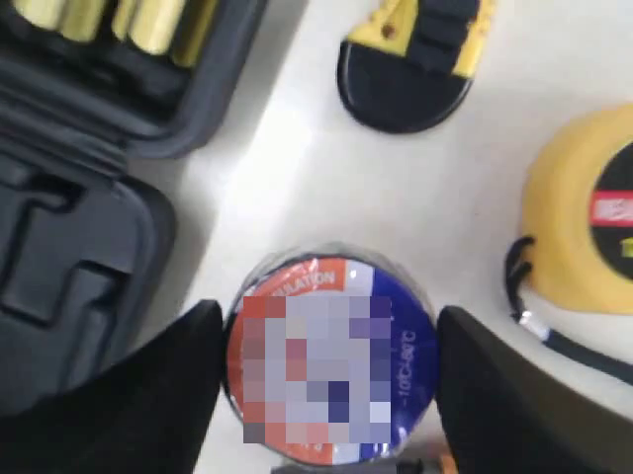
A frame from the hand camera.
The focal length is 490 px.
How far is the spot at pixel (199, 309) from me, looking through this camera in centimeters? Just the number.
11

Estimate the camera's range to the spot at pixel (626, 20). Report lengths in centimeters. Just the number.
14

Please report the distance between the lens and the spot at pixel (252, 396). Report lengths in centimeters. Just the number.
12

Determine the distance from the spot at pixel (462, 104) to the spot at pixel (549, 184). Report lengths in centimeters. Just the number.
3

What's the z-distance of the spot at pixel (549, 184) from the camera in centimeters? Just the number.
13

Find the depth of the spot at pixel (462, 104). Report lengths in centimeters. Just the number.
14

